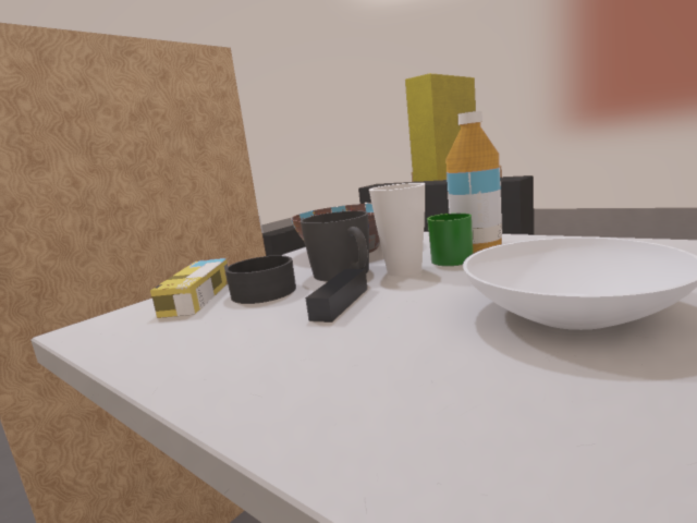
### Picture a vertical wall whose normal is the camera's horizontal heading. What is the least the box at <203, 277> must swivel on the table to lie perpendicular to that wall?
5°

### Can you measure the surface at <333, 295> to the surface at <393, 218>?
13.8 centimeters

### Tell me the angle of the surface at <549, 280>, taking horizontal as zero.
33°

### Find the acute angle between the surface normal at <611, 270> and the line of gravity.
39°

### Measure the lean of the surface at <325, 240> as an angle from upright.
4°

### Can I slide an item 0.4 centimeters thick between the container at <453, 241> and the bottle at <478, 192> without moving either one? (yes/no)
Yes

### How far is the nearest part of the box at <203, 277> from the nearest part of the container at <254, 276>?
2.3 centimeters

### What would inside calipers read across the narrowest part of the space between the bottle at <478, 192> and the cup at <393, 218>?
6.6 centimeters

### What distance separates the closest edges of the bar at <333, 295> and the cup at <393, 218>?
5.0 centimeters

